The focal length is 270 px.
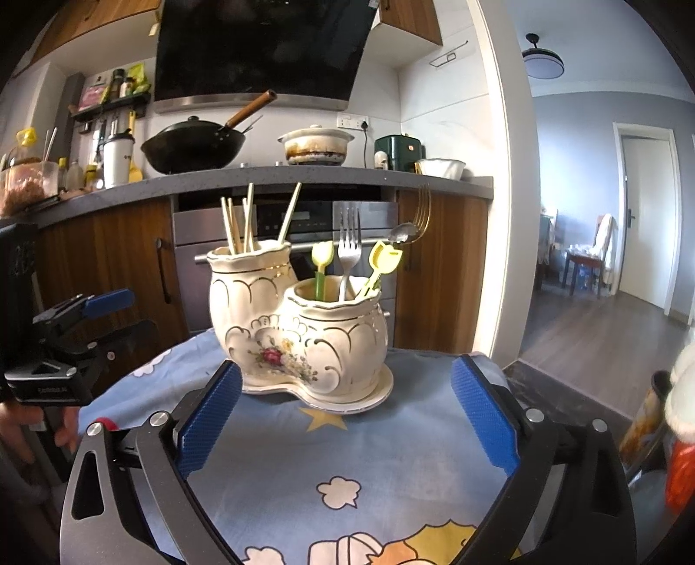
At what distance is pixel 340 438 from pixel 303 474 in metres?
0.05

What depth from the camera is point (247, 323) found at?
0.21 m

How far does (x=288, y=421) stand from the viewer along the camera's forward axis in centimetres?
22.3

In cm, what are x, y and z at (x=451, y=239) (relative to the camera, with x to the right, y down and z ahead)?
(35.5, -16.3, 85.9)

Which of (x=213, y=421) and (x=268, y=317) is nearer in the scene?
(x=213, y=421)

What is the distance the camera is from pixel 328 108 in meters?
1.07

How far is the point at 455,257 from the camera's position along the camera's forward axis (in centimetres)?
88.8

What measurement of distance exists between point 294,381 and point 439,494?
165mm

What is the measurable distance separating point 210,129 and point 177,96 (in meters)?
0.51

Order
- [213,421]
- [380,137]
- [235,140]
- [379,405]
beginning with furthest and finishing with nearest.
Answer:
[380,137], [235,140], [379,405], [213,421]

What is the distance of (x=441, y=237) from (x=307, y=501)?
2.724 feet

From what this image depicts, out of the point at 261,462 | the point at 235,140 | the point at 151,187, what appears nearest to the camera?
the point at 261,462

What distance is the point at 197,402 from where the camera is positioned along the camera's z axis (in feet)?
0.25

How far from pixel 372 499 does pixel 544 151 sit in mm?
3847

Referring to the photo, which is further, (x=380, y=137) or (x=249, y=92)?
(x=380, y=137)

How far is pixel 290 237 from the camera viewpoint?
627 millimetres

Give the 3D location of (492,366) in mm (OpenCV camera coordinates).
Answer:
(181, 99, 291)

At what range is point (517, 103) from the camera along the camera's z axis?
0.72 m

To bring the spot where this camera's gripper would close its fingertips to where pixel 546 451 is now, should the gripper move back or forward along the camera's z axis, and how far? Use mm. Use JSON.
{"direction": "back", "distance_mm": 85}

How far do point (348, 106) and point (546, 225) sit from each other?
2.30 meters

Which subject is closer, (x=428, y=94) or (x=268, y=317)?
(x=268, y=317)

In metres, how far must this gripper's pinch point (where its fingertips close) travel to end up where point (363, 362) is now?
0.08

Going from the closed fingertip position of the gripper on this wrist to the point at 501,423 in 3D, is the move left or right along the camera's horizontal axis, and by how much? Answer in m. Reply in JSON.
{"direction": "right", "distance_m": 0.044}

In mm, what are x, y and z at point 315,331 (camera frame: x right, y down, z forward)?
(-25, 33, 201)

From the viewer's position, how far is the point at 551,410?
29.40 inches

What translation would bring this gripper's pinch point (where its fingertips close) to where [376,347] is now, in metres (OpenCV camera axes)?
(0.023, 0.013, 0.087)

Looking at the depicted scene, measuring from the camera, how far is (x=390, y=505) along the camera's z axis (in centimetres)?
13.8
